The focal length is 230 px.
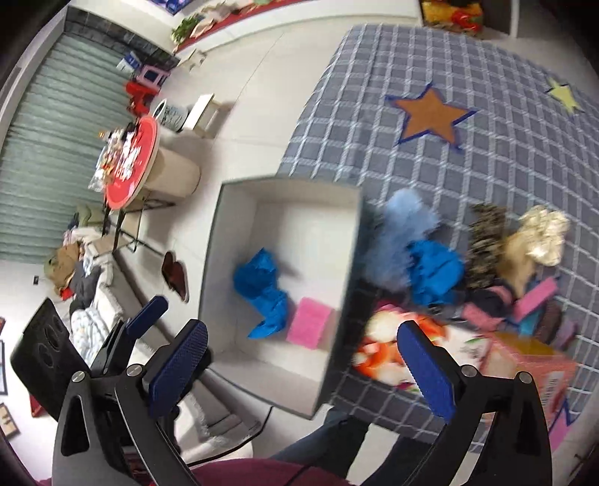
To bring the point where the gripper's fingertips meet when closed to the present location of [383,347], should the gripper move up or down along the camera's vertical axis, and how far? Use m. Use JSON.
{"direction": "down", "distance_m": 0.065}

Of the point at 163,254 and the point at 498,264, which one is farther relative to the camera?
the point at 163,254

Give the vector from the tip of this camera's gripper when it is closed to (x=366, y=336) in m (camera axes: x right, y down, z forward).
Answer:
(0.071, 0.055, 0.111)

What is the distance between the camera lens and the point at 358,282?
309 millimetres

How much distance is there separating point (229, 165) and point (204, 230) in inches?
15.94

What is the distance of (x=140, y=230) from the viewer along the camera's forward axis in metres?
1.651

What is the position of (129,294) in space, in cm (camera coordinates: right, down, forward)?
(-127.6, 29.1, 134.2)

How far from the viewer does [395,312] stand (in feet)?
0.762

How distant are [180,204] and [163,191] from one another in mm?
189

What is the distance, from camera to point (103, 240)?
1.184m

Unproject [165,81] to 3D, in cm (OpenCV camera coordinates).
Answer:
(-194.7, -247.6, 214.7)

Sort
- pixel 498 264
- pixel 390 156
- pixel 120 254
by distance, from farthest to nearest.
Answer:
pixel 120 254 → pixel 390 156 → pixel 498 264

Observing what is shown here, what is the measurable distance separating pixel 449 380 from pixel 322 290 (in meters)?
0.271

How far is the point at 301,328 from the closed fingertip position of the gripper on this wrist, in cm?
20.3

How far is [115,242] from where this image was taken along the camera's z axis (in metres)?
1.074

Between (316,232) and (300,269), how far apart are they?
0.060 m

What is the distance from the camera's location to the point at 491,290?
19.3 centimetres

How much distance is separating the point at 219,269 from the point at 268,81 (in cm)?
142.0

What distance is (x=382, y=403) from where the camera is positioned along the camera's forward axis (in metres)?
0.273

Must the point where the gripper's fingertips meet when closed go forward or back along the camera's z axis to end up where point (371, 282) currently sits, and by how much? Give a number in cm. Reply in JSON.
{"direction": "forward", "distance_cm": 13.8}

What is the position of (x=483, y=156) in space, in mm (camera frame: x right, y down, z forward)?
(266, -146, 237)

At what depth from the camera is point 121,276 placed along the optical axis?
1.448m

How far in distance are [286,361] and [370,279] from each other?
194mm

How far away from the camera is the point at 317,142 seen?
351 mm

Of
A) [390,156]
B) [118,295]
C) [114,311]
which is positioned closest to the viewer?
[390,156]

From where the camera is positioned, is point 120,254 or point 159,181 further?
point 120,254

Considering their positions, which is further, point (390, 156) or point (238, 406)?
point (238, 406)
